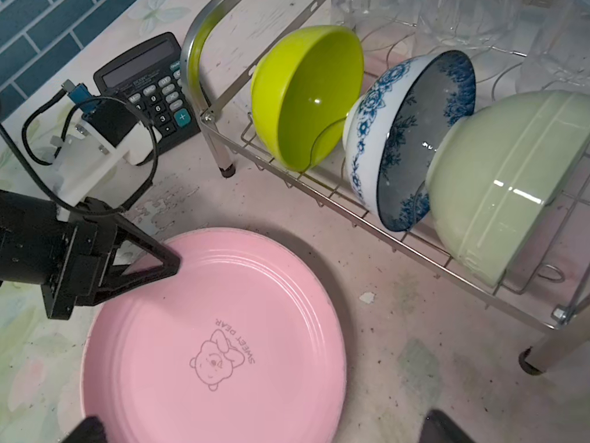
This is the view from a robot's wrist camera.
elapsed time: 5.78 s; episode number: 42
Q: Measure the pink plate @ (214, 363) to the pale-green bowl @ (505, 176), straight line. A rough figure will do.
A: roughly 0.24 m
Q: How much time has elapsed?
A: 5.78 s
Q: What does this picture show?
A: A black robot arm or gripper reaches over a pink plate on a worn tabletop, next to a metal rack of bowls and a calculator.
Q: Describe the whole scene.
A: A pink plate with a bear drawing lies on a worn, pale tabletop, with a black robot arm or gripper at its edge. A metal rack at the upper right holds a yellow-green bowl, a blue and white patterned bowl and a pale green bowl, with clear glassware behind them. A dark calculator sits at the upper left near some cables and blue tiles.
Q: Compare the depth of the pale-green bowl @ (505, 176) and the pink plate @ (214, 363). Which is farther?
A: the pink plate
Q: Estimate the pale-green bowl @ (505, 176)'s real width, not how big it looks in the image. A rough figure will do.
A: roughly 0.07 m
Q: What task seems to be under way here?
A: A robot seems to be handling a pink plate, perhaps to put it in the dish rack.
